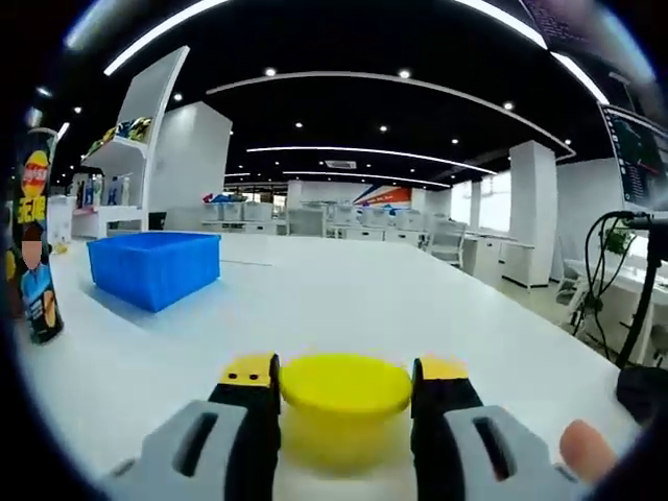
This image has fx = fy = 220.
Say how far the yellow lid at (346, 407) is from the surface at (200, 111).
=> 3695 mm
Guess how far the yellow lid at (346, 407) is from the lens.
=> 67 mm
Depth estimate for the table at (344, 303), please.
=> 282 mm
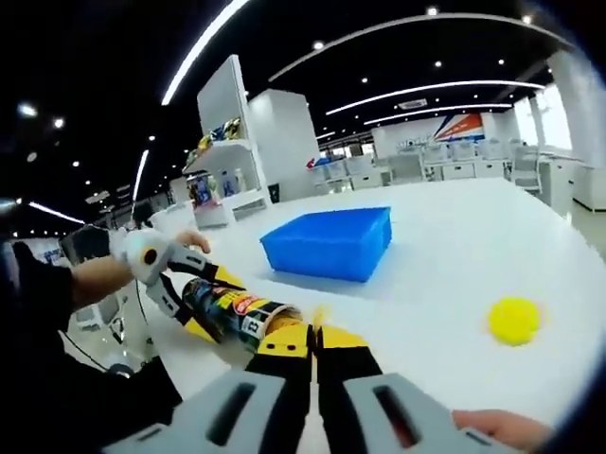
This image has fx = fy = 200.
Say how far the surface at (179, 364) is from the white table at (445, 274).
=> 404 mm
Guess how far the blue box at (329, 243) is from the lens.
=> 300 mm
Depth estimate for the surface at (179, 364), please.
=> 177 mm
